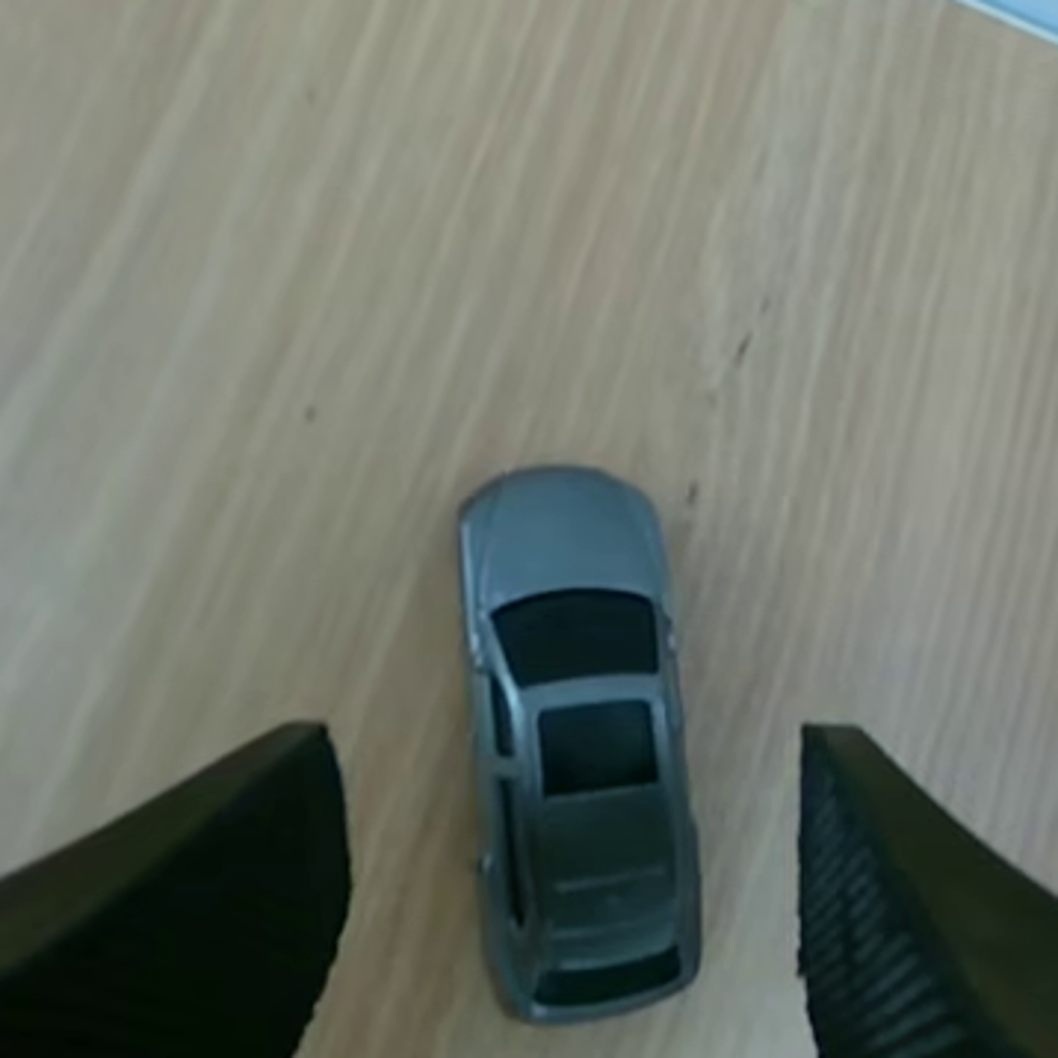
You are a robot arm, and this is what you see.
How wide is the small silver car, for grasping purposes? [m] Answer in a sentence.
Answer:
That'd be about 0.024 metres.
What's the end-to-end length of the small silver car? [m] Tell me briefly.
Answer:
0.067 metres, roughly.
